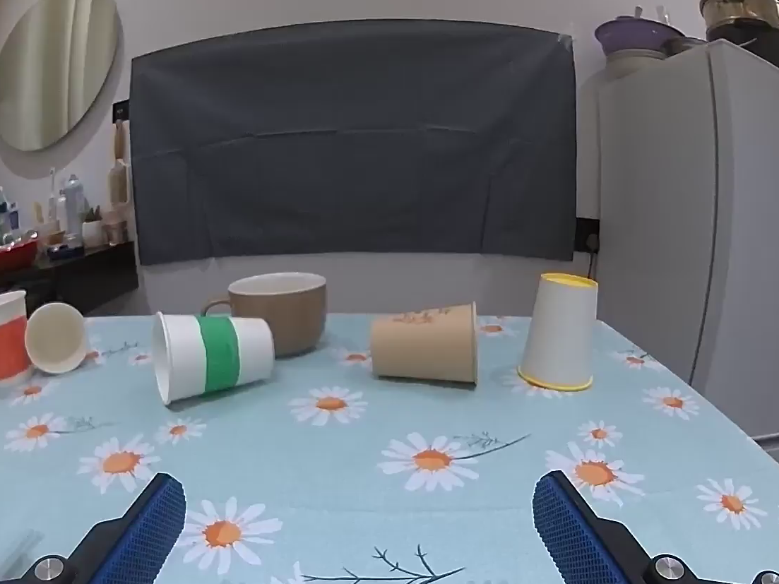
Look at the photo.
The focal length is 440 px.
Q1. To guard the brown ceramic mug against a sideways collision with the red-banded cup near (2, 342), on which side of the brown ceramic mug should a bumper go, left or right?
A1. left

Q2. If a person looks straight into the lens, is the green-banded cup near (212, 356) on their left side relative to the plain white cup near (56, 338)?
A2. yes

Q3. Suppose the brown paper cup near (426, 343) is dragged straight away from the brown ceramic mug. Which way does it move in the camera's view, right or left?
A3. right

